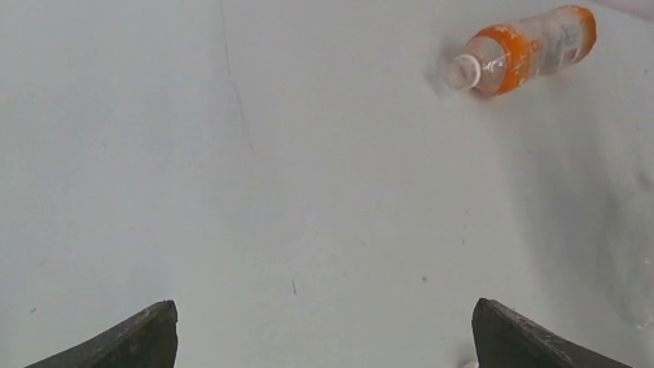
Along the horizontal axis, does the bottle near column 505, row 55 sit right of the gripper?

yes

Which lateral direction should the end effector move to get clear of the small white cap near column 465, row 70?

left

